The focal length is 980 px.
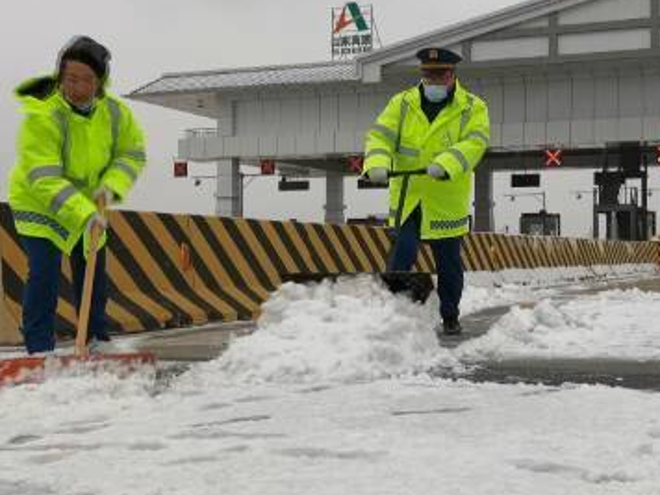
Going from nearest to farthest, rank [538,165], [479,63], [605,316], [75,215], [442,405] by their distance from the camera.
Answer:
[442,405]
[75,215]
[605,316]
[479,63]
[538,165]

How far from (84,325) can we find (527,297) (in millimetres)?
8339

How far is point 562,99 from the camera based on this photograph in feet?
132

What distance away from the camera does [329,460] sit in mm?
3003

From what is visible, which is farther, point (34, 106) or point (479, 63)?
point (479, 63)

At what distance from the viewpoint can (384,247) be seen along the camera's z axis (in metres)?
13.0

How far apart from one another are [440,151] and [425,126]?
0.20m

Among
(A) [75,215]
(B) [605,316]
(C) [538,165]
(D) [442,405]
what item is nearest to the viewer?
(D) [442,405]

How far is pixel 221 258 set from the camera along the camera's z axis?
9.62 metres

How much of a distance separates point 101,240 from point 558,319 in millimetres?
3509

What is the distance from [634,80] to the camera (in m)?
39.2

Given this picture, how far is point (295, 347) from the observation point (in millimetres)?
4997

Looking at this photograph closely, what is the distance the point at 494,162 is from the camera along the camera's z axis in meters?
48.9

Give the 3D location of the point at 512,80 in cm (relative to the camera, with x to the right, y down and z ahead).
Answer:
(781, -713, 4128)

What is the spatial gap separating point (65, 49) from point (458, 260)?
3.30 meters

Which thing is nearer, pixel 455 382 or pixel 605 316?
pixel 455 382

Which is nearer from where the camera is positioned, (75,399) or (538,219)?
(75,399)

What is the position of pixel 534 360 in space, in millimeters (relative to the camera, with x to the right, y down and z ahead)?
(1136, 626, 5393)

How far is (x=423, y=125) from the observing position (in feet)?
22.1

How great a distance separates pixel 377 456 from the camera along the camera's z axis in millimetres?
3038

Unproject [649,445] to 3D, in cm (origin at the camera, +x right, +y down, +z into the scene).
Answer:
(102, 63, 309)

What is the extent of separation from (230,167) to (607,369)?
139 ft

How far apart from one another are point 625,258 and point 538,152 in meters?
16.2
